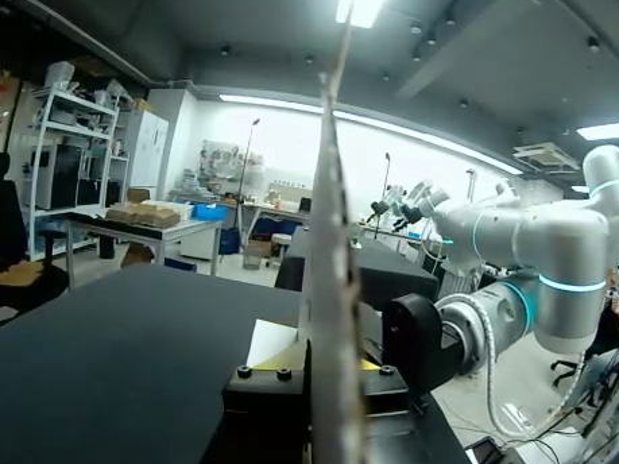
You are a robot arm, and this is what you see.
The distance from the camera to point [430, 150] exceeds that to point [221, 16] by 2.02 meters.
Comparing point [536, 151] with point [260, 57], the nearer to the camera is point [536, 151].
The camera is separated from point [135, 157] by 3.26 meters.
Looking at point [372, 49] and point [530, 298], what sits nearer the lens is point [530, 298].
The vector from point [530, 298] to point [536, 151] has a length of 4.30 meters.
